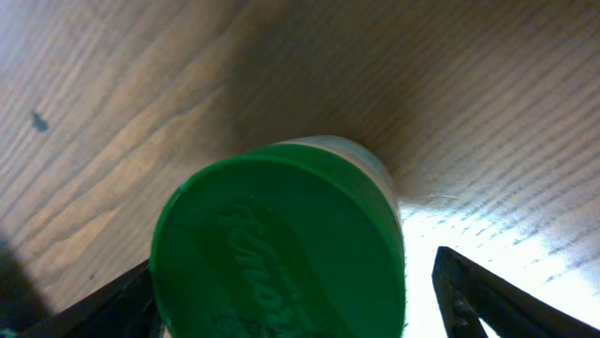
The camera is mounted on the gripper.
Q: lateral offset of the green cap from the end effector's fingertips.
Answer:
The side offset from the fingertips to the green cap works out to 4 mm to the left.
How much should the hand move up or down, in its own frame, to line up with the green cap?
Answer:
In the end effector frame, the vertical misalignment between the approach axis and the green cap is 21 mm up.
